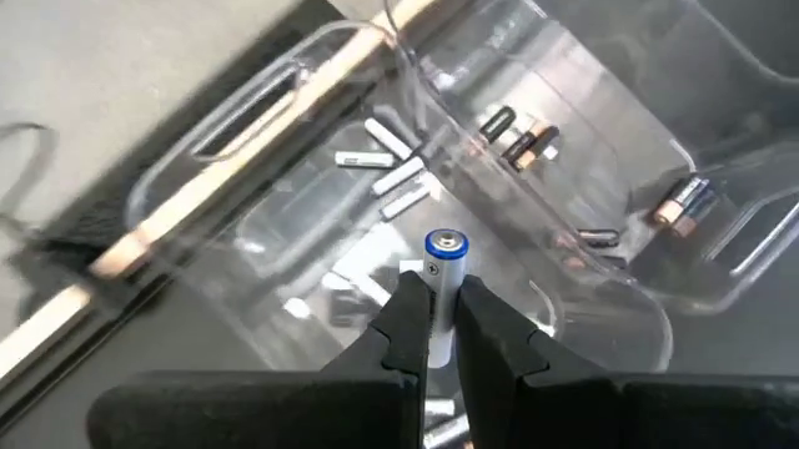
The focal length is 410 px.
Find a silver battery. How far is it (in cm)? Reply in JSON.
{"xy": [358, 160], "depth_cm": 30.6}
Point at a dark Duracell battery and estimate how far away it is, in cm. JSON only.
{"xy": [501, 122], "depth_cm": 32.0}
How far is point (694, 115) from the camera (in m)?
0.33
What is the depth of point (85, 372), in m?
0.29
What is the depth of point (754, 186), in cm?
32.3
